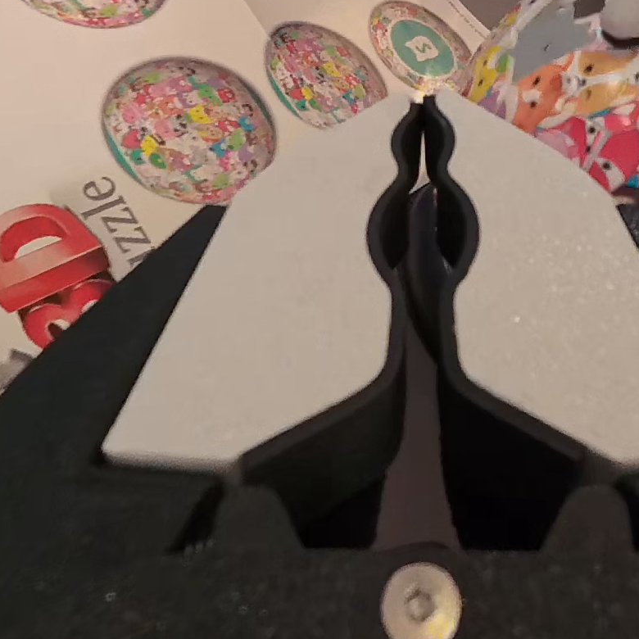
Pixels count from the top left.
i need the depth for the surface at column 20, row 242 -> 0.156m
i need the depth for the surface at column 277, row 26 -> 0.202m
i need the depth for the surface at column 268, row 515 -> 0.066m
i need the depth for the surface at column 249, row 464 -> 0.070m
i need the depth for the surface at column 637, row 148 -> 0.104m
